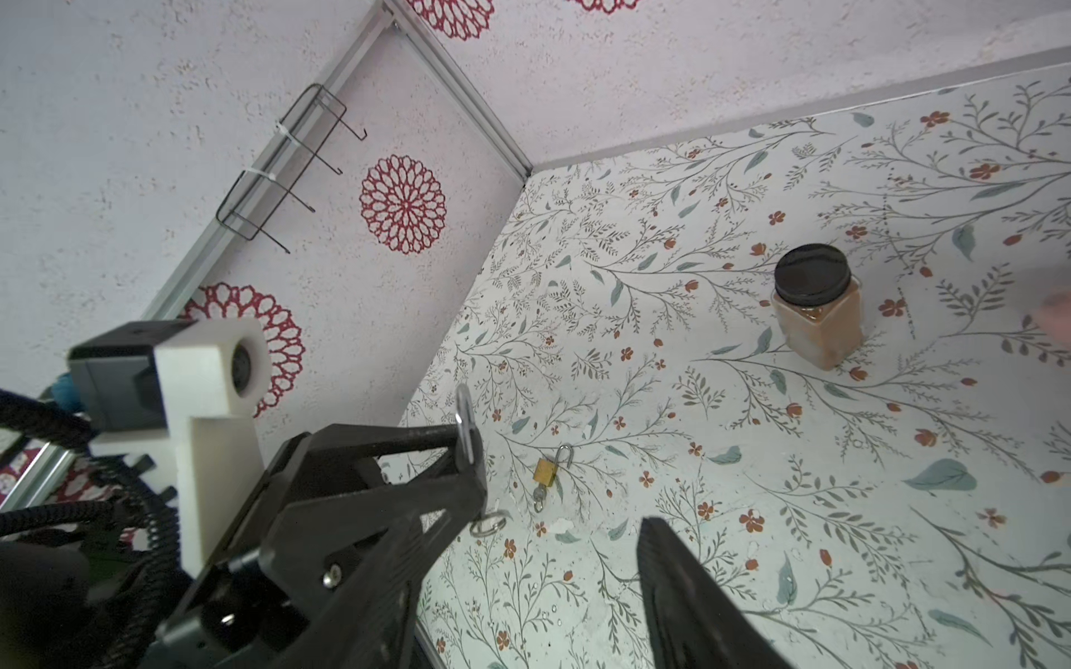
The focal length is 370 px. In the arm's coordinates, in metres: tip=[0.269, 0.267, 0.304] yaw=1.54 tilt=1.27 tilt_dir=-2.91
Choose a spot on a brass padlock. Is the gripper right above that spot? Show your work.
Brass padlock: at (544, 470)
Going straight down, the gripper lands at: (784, 617)
Gap right in the picture ≈ -0.193 m
Gap up in the picture ≈ 0.138 m
Picture right, in the arm's axes = (cos(yaw), sin(yaw)) = (cos(1.54), sin(1.54)) = (0.031, 1.000)
Picture up, in the arm's axes = (-sin(yaw), cos(yaw)) = (-1.000, 0.031)
Move = gap right × picture right + gap up × picture up = -0.193 × (0.031, 1.000) + 0.138 × (-1.000, 0.031) = (-0.144, -0.189) m
New position = tip + move = (0.269, 0.267) + (-0.144, -0.189) = (0.125, 0.078) m
Distance to move = √((-0.144)² + (-0.189)²) = 0.238 m
Lined up (within 0.02 m)? 0.238 ≥ 0.02, so no
